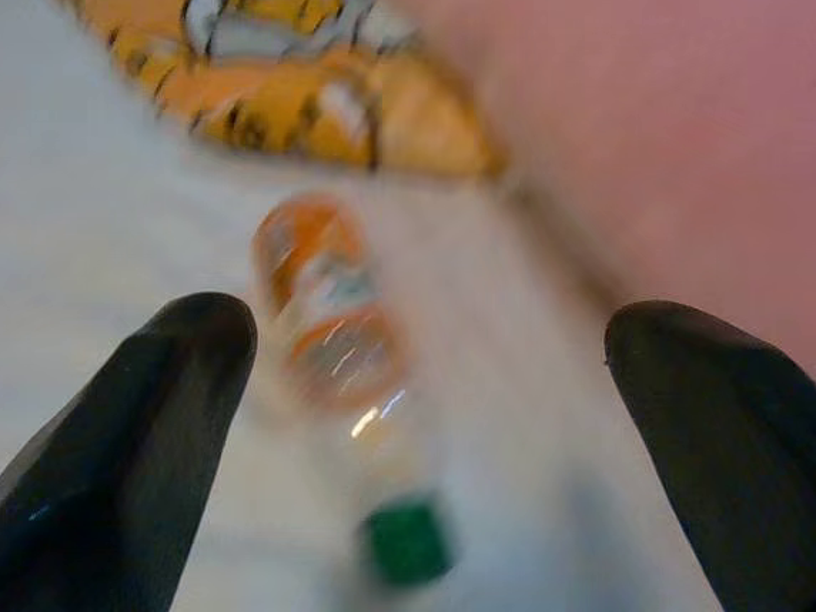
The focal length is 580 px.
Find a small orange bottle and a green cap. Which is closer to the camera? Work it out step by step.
Small orange bottle: pixel (333, 320), depth ≈ 25.4 cm
Green cap: pixel (404, 542), depth ≈ 19.6 cm
Comparison: 19.6 < 25.4
Closer: green cap
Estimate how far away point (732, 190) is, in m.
0.188
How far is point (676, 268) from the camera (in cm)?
20.1
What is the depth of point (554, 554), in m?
0.222
